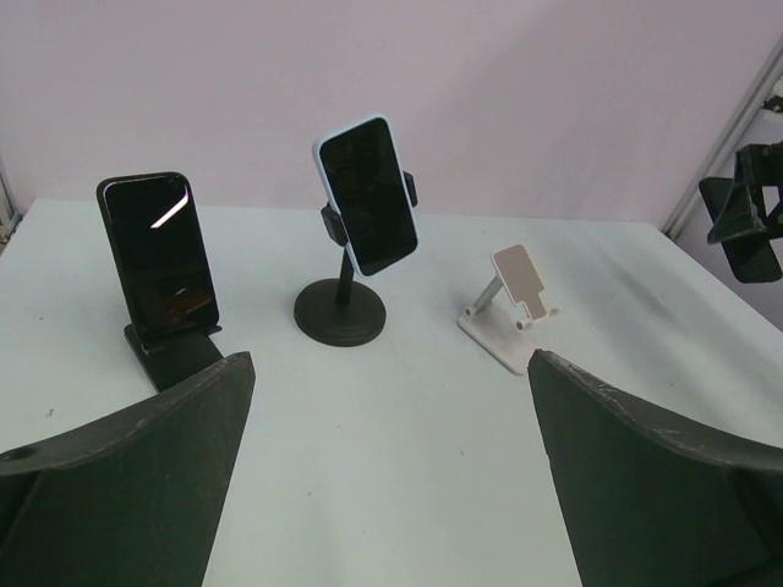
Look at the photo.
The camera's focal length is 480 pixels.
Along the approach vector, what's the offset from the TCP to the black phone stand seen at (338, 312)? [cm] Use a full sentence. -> The remaining forward travel before the fingers are even with the black phone stand seen at (338, 312) is 27.0 cm.
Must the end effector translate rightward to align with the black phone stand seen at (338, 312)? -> Nope.
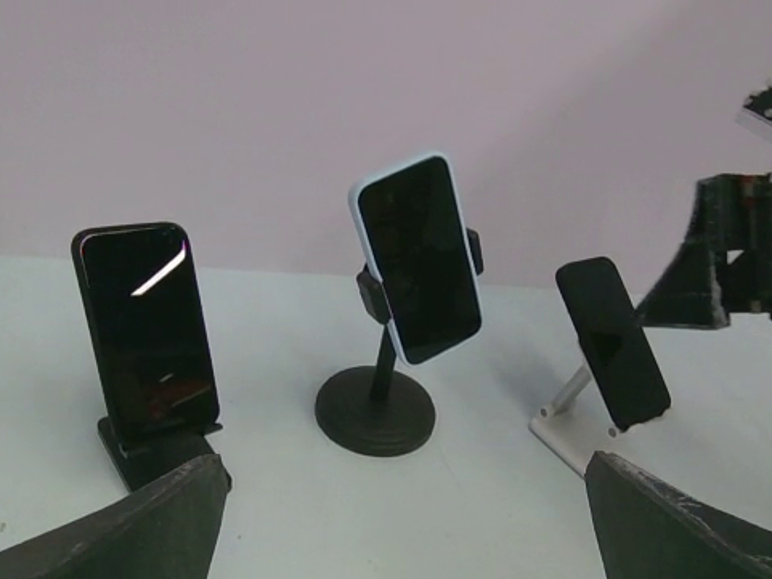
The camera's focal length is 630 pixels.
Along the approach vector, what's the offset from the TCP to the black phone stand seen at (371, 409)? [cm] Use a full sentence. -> The remaining forward travel before the fingers are even with the black phone stand seen at (371, 409) is 26.4 cm.
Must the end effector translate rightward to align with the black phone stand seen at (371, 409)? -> Nope.
